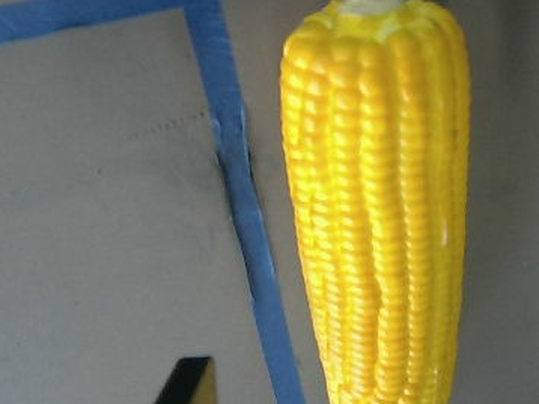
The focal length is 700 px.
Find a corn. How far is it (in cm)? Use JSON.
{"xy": [375, 98], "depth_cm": 16.6}
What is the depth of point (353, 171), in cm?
17.4
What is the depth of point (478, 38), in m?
0.22
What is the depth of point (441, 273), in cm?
19.7
